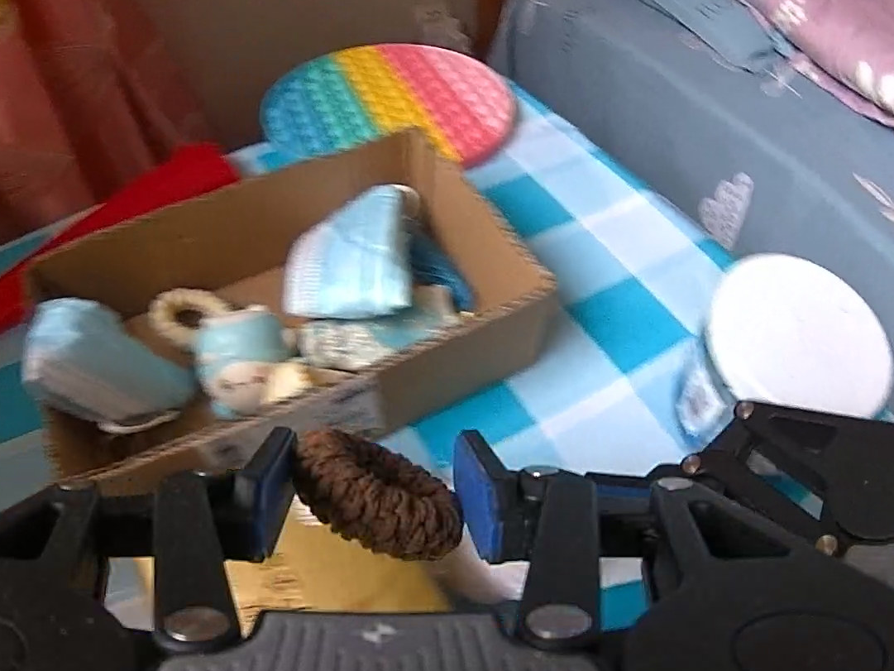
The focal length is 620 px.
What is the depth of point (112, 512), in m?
0.086
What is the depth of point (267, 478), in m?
0.106
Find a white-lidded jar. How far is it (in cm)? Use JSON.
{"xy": [786, 336], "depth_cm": 22.9}
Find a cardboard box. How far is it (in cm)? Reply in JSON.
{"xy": [230, 239], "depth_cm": 33.4}
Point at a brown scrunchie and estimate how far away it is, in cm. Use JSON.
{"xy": [364, 490], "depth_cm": 12.5}
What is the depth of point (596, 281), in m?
0.352
